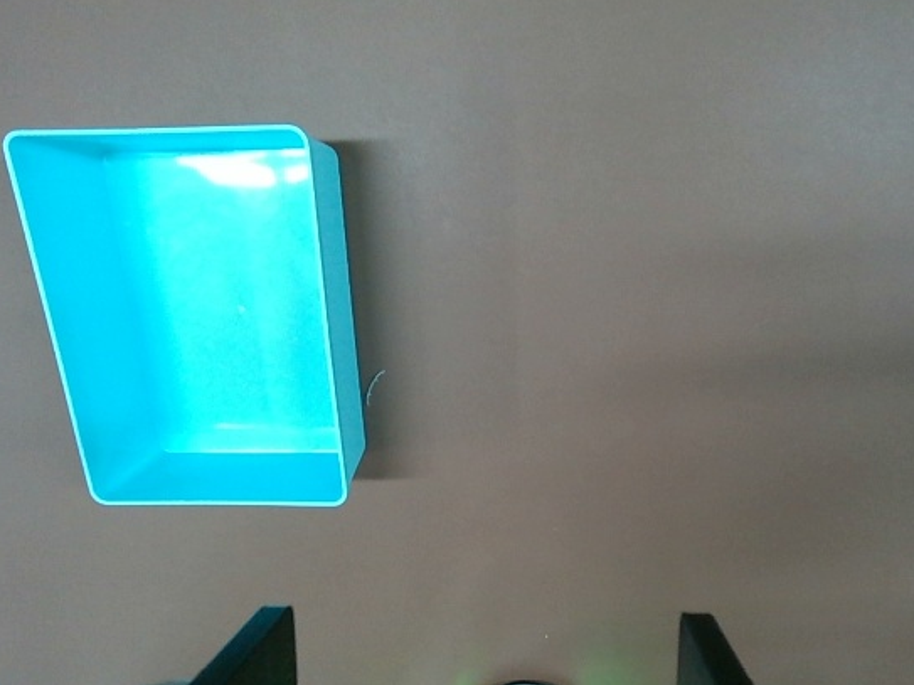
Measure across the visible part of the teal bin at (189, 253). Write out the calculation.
Physical span ≈ 26.4 cm
Opposite edges: (49, 330), (351, 301)
Span in pixels = √((351 - 49)² + (330 - 301)²) = 303 px
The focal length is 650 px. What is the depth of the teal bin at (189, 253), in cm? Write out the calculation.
Distance = focal length × physical span / span in pixels = 650 × 26.4 / 303 = 56.6 cm
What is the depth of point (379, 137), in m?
0.588
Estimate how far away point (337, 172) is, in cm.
58.9
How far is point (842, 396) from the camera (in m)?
0.654
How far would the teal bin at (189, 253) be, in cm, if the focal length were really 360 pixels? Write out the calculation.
Distance = focal length × physical span / span in pixels = 360 × 26.4 / 303 = 31.4 cm
